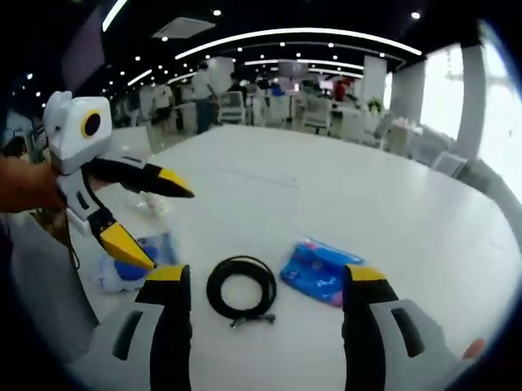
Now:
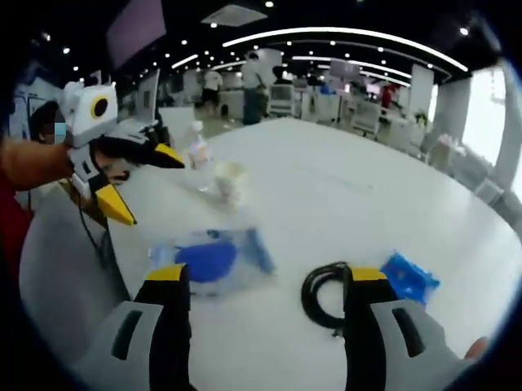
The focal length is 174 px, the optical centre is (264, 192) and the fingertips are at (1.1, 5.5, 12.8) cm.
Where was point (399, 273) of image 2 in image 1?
[313, 263]
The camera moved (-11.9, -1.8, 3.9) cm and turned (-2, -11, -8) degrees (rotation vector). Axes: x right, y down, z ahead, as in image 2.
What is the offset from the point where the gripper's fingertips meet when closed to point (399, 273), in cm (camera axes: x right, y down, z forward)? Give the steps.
In image 1: (313, 263)
Lens distortion: too large to triangulate
Depth ≈ 20.4 cm
Right of the camera ≈ 23.1 cm
Down from the camera ≈ 13.8 cm
Offset = (right, down, depth) - fingertips = (23.1, 13.8, 20.4) - (1.1, 5.5, 12.8) = (22.0, 8.3, 7.6) cm
Between the fingers? no
